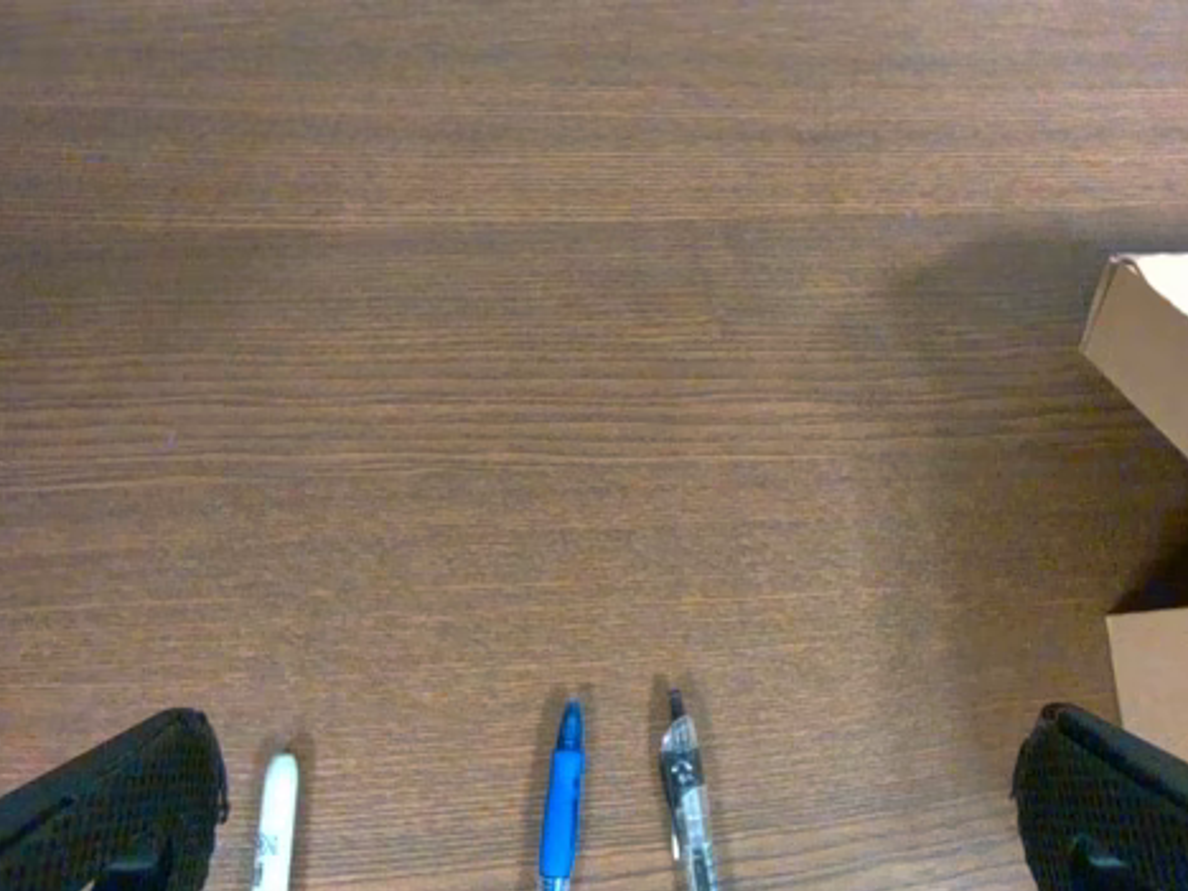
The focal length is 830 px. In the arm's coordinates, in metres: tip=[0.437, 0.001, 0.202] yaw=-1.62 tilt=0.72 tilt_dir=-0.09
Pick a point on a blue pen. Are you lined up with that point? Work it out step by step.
Blue pen: pixel (560, 826)
Going straight down, the gripper lands at: (610, 705)
Error right in the image ~ -0.016 m
Error up in the image ~ -0.039 m
Image right, in the arm's axes = (cos(yaw), sin(yaw)) = (cos(-1.62), sin(-1.62)) = (-0.049, -0.999)
Image up, in the arm's axes = (-sin(yaw), cos(yaw)) = (0.999, -0.049)
Move = error right * image right + error up * image up = -0.016 * (-0.049, -0.999) + (-0.039) * (0.999, -0.049) = (-0.038, 0.018) m
Target = tip + move = (0.437, 0.001) + (-0.038, 0.018) = (0.399, 0.019) m
Distance to move = sqrt((-0.038)**2 + 0.018**2) = 0.042 m
Lined up (within 0.02 m)? 0.042 >= 0.02, so no
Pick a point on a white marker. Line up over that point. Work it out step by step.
White marker: pixel (270, 866)
Going straight down, the gripper lands at: (610, 705)
Error right in the image ~ -0.113 m
Error up in the image ~ -0.053 m
Image right, in the arm's axes = (cos(yaw), sin(yaw)) = (cos(-1.62), sin(-1.62)) = (-0.049, -0.999)
Image up, in the arm's axes = (-sin(yaw), cos(yaw)) = (0.999, -0.049)
Move = error right * image right + error up * image up = -0.113 * (-0.049, -0.999) + (-0.053) * (0.999, -0.049) = (-0.047, 0.115) m
Target = tip + move = (0.437, 0.001) + (-0.047, 0.115) = (0.390, 0.116) m
Distance to move = sqrt((-0.047)**2 + 0.115**2) = 0.124 m
Lined up to begin with (within 0.02 m)? 0.124 >= 0.02, so no
